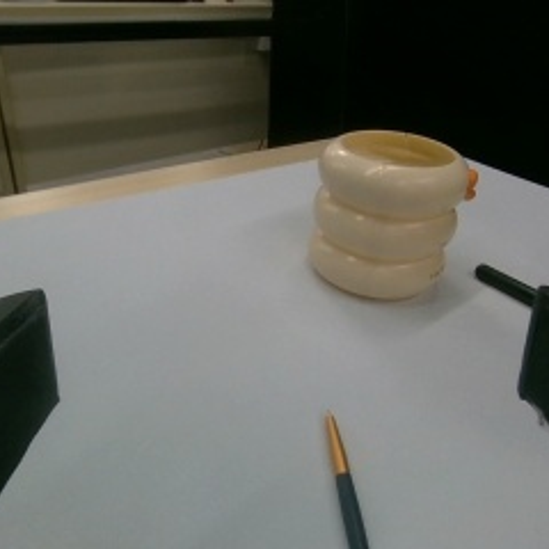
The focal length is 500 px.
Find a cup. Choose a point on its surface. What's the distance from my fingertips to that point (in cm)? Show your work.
Where the fingertips would meet: pixel (280, 308), depth ≈ 11.4 cm
Cup: pixel (396, 179), depth ≈ 30.9 cm
Forward = object depth − fingertip depth = 30.9 − 11.4 = 19.5 cm
Right of the fingertips ≈ 8.9 cm
Down from the fingertips ≈ -6.7 cm
Straight-line distance = √(forward² + right² + down²) = √(19.5² + 8.9² + (-6.7)²) = 22.5 cm
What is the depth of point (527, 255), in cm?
42.9
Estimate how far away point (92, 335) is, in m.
0.311
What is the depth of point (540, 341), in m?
0.086
